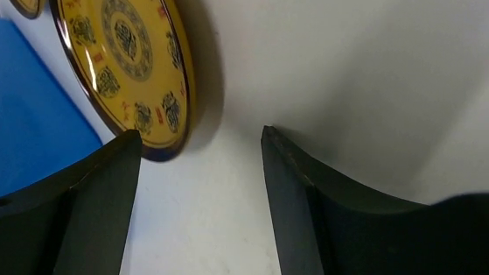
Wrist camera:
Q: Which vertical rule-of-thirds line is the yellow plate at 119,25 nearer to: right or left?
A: Left.
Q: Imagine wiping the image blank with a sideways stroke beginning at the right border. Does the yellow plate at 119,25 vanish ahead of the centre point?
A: No.
